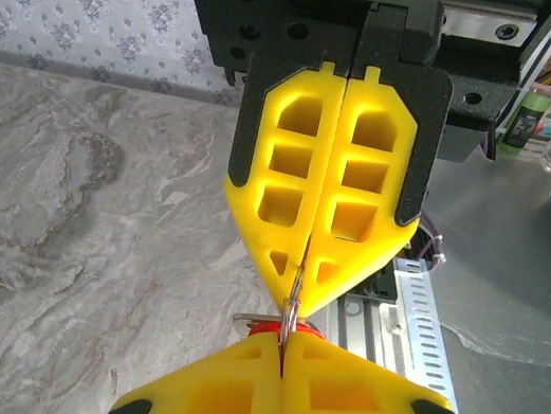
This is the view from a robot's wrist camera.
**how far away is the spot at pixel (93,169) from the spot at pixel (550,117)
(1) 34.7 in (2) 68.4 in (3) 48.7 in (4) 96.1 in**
1

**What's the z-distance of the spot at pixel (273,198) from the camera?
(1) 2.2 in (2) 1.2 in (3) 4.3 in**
3

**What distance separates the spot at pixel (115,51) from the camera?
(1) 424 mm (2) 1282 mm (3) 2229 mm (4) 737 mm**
4

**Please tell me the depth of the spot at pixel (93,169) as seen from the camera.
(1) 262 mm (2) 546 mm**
2

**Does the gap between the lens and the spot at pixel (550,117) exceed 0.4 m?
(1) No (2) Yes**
2

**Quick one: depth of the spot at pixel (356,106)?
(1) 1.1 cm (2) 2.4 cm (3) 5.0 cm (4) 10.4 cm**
4

